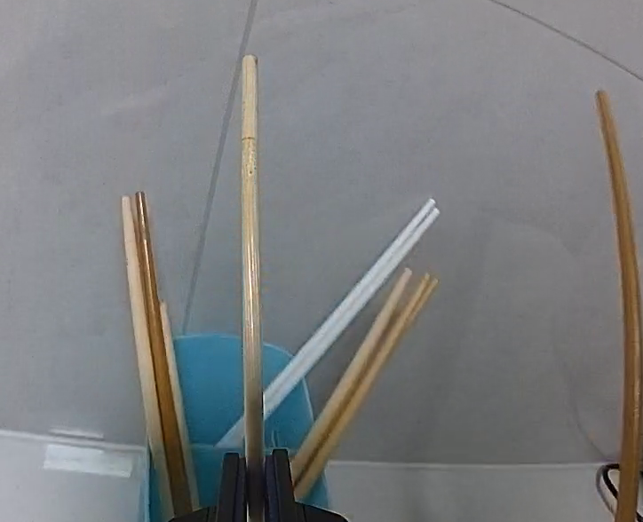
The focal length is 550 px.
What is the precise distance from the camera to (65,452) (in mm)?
338

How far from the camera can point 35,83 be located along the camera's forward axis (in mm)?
208

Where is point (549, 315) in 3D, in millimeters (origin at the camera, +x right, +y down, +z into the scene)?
(156, 32, 351)

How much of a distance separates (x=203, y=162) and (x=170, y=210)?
0.030 m

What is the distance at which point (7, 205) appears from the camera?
0.238 meters

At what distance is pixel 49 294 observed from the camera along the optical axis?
272 millimetres

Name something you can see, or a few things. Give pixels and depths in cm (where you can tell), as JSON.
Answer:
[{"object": "blue utensil holder", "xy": [208, 382], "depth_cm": 29.0}, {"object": "pale wooden chopstick", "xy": [250, 257]}]

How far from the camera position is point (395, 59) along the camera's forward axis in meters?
0.236

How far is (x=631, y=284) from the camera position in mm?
167

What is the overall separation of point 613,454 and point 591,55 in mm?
439

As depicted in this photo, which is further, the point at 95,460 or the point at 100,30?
the point at 95,460

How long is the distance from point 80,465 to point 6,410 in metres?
0.065

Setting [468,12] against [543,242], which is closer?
[468,12]

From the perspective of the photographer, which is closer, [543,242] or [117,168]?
[117,168]

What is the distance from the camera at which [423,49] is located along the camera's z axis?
0.235 m

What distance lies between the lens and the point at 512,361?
37.3 cm

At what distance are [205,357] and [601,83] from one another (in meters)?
0.262

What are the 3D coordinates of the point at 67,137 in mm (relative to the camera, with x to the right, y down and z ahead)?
(-112, -60, 226)
